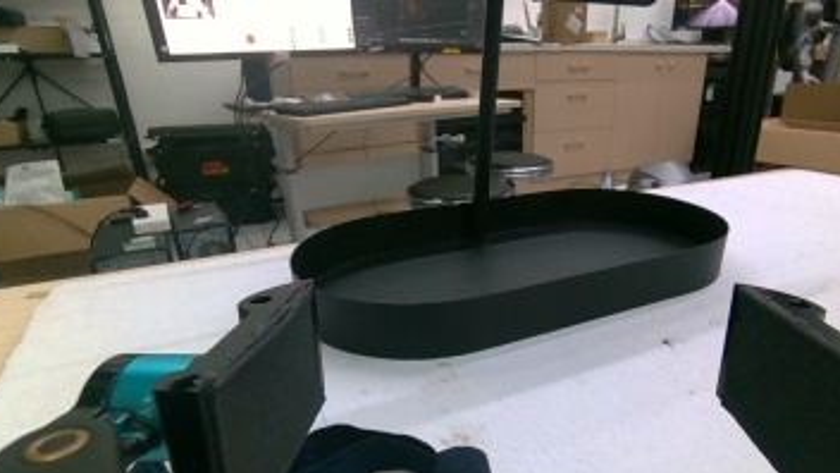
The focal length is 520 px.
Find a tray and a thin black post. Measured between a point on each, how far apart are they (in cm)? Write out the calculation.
Tray: pixel (447, 280), depth ~ 34.9 cm
Thin black post: pixel (752, 56), depth ~ 138.4 cm
Difference in the image plane ~ 99.7 cm
Depth difference = 138.4 - 34.9 = 103.5 cm
Distance = sqrt(difference in the image plane**2 + depth difference**2) = sqrt(99.7**2 + 103.5**2) = 143.7 cm
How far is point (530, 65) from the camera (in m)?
2.902
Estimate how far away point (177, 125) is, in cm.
264.6
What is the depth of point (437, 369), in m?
0.251
